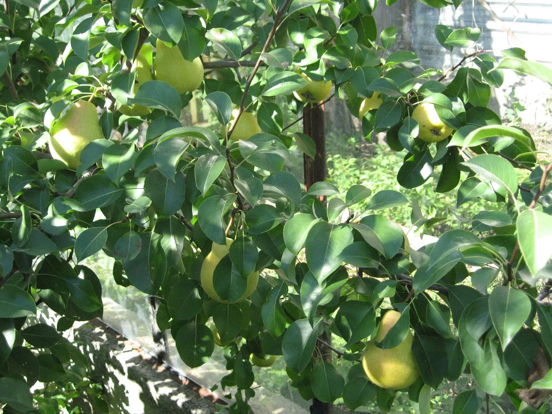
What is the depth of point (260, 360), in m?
1.301
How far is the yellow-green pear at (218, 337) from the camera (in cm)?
130.9
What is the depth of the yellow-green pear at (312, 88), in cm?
110.6
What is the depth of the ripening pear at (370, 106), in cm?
102.3
